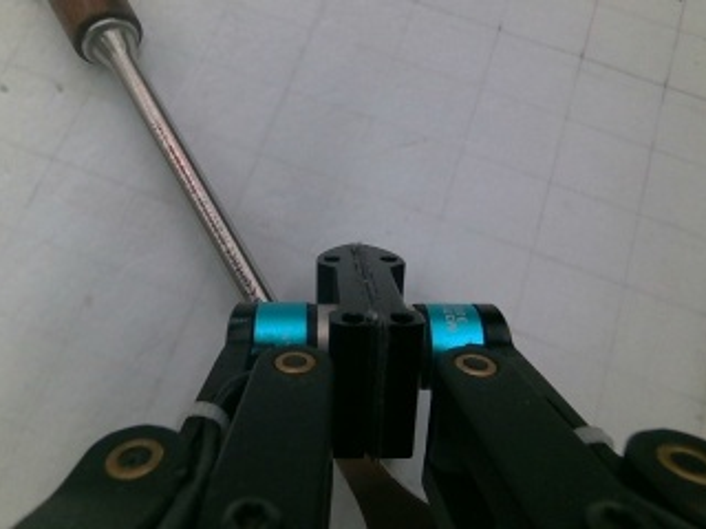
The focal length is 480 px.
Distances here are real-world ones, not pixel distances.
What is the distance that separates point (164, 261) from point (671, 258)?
0.12 metres

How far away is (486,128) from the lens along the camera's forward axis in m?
0.13

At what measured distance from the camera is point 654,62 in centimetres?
13.7

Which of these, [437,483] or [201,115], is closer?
[437,483]

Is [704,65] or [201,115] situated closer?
[201,115]

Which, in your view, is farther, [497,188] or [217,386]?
[497,188]

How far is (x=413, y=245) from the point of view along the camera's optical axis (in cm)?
11.7

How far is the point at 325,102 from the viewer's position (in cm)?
12.3

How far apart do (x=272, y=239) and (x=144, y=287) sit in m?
0.03

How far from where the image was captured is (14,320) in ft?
0.34

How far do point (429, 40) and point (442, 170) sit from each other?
38 mm

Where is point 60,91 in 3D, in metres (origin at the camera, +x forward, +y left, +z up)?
(0.116, 0.075, 0.045)

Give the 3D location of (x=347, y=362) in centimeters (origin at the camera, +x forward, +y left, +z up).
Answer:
(7.3, 0.1, -1.5)

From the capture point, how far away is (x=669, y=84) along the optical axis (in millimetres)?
136

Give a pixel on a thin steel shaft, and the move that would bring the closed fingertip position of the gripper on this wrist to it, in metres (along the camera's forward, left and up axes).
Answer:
[184,166], offset (-0.003, 0.039, 0.031)

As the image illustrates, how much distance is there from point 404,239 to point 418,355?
48 millimetres

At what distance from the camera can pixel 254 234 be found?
4.46 inches

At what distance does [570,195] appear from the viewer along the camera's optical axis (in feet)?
0.41
